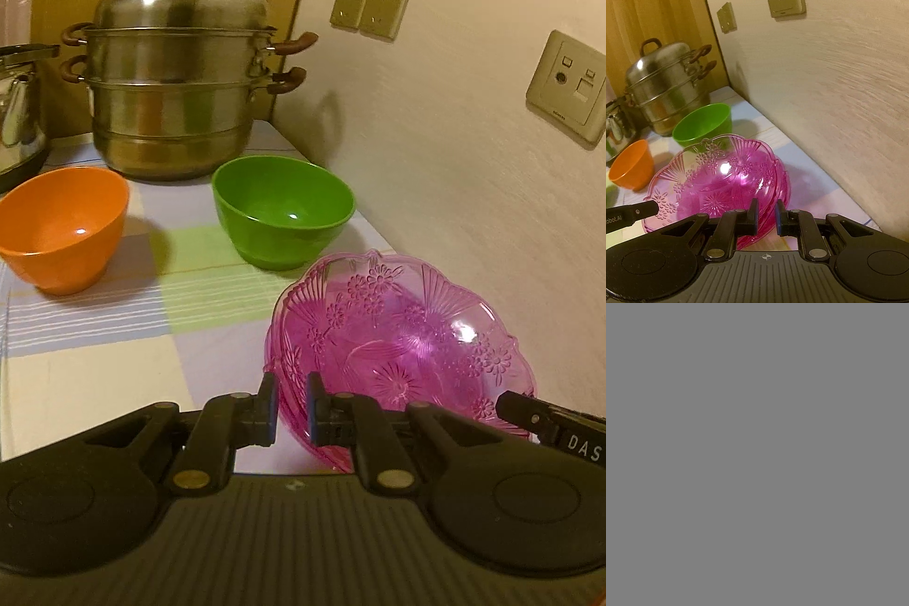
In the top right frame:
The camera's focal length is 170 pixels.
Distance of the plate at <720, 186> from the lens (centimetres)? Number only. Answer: 20.8
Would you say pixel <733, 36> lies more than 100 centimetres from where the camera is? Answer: no
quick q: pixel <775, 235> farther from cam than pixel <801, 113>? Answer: no
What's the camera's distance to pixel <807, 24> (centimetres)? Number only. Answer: 16.9
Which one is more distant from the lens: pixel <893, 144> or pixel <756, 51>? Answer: pixel <756, 51>
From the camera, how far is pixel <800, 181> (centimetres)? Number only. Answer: 29.1
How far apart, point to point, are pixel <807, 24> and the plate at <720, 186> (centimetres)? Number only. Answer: 23.3
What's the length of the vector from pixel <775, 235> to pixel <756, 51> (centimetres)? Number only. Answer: 37.8
